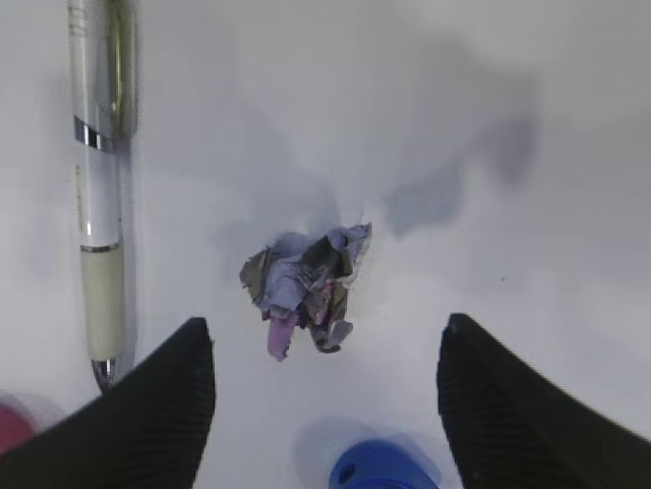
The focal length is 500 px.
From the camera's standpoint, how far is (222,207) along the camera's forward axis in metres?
0.168

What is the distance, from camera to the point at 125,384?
8.7 cm

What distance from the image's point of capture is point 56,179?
6.52 inches

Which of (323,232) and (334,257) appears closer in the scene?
(334,257)

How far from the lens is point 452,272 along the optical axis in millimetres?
173

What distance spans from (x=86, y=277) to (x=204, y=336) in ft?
0.243

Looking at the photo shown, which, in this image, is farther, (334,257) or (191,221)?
(191,221)

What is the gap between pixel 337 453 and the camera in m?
0.189

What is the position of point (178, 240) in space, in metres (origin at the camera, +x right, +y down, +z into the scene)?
(-0.051, 0.005, 0.170)

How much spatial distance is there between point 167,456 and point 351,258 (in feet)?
0.239

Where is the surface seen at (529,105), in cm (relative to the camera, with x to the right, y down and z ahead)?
(6.5, -3.8, 16.1)

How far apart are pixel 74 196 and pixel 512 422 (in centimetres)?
14.9

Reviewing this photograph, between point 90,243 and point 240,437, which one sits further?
point 240,437

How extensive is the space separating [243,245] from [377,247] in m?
0.046

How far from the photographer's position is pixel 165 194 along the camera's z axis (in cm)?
16.7

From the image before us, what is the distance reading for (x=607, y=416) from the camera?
18.5 centimetres

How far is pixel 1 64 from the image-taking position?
158mm
